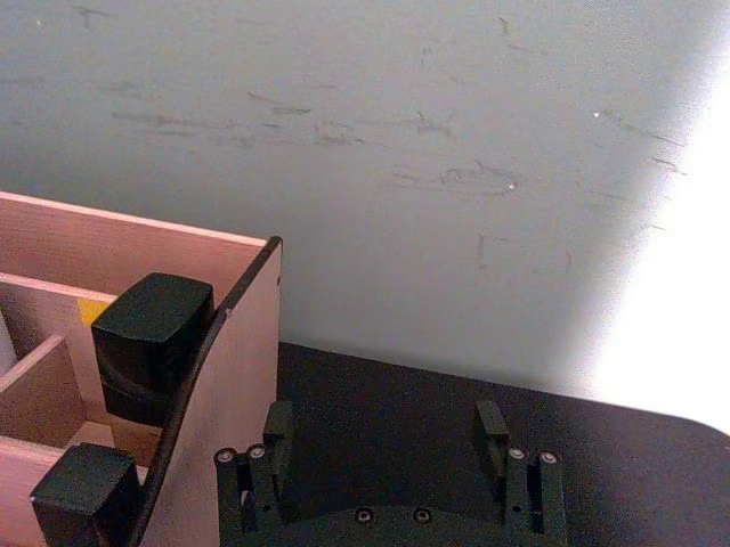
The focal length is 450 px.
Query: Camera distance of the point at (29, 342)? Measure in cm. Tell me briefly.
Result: Estimated at 20.6 centimetres.
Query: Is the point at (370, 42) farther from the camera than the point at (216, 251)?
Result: Yes
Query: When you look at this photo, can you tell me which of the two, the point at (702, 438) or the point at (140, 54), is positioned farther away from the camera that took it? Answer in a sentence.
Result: It's the point at (702, 438).
